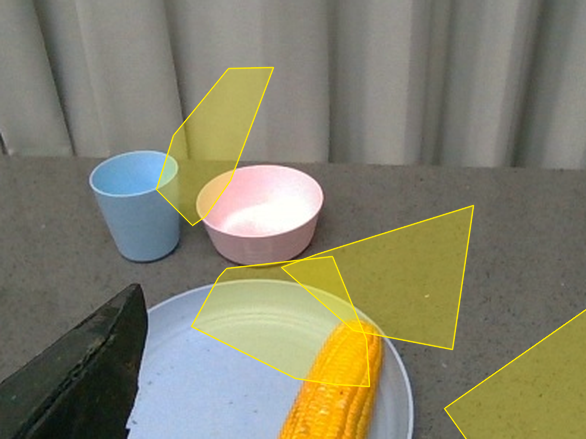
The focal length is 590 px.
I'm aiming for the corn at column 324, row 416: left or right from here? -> left
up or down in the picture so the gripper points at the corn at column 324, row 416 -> down
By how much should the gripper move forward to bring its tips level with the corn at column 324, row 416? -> around 151 mm
